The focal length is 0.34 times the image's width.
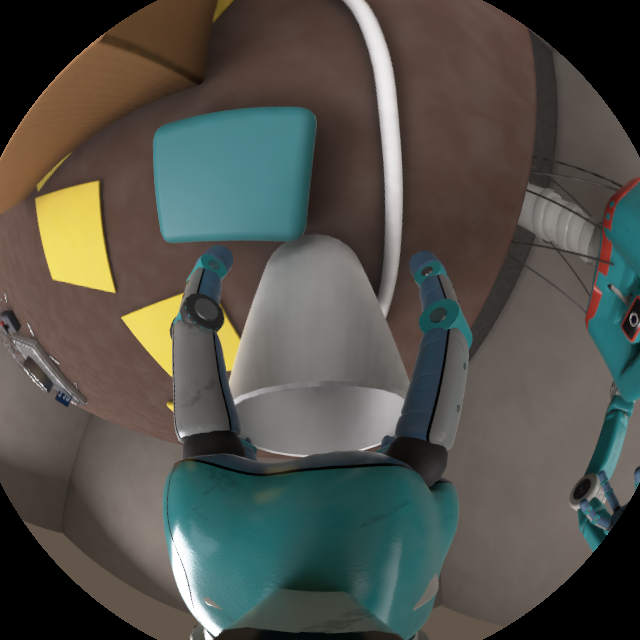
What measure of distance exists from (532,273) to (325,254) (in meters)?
1.617

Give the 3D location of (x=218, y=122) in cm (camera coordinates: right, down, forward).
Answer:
(-6.3, -12.2, 8.3)

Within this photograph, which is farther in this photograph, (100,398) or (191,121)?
(100,398)

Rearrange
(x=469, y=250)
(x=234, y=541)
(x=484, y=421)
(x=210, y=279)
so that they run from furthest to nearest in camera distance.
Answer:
(x=484, y=421) > (x=469, y=250) > (x=210, y=279) > (x=234, y=541)

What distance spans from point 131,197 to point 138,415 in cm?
67.1

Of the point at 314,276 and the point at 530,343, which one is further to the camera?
the point at 530,343

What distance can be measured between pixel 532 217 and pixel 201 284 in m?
0.767

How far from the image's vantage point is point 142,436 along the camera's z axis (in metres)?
2.039

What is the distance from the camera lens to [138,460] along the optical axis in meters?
1.752

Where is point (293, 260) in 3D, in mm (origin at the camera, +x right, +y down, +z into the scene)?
(-18, -41, 143)

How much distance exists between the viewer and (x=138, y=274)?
0.623 ft

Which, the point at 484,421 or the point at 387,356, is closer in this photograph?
the point at 387,356

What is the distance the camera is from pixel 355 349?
3.19 inches

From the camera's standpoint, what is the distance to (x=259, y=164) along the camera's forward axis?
0.348 ft

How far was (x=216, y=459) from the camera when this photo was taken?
3.3cm

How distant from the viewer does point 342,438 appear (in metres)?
0.137

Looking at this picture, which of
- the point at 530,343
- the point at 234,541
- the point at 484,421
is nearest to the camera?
the point at 234,541

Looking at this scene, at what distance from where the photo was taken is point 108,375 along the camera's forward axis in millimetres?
331

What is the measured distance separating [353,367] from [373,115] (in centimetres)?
18.6

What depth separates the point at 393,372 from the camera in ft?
0.268

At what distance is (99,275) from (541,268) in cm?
184.3

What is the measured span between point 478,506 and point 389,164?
7.672ft

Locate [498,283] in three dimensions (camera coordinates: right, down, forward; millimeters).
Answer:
(1182, -242, 1078)
